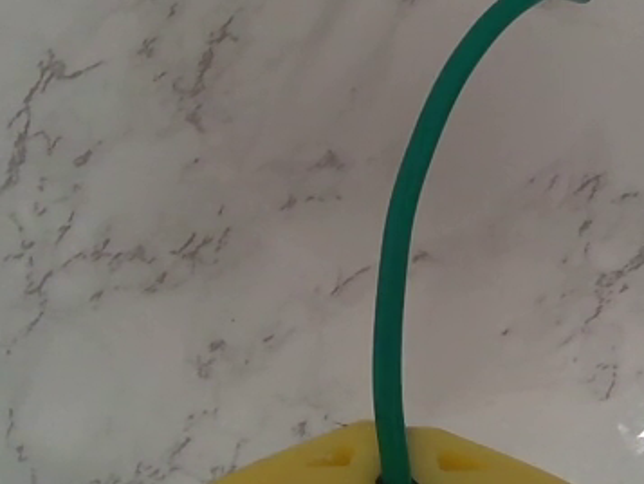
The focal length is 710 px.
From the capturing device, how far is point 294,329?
0.439ft

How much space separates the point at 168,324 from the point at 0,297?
1.35 inches

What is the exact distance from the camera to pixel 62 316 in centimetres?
14.3

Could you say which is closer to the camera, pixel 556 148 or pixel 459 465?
pixel 459 465

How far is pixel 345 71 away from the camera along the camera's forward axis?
0.125 meters

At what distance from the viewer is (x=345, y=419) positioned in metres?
0.134

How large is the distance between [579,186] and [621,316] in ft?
0.079

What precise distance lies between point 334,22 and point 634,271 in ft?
0.223

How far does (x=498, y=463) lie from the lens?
7.9cm

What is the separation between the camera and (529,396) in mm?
127

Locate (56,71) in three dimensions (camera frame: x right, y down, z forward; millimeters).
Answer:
(-49, -32, 136)

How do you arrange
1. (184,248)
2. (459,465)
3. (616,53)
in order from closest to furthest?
(459,465) → (616,53) → (184,248)

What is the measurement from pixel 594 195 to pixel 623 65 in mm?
23

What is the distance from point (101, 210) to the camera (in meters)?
0.138

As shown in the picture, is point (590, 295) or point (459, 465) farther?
point (590, 295)

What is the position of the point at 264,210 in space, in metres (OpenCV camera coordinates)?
(-0.010, -0.006, 0.132)

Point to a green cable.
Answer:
(408, 203)

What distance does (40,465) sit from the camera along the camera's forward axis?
14.9cm
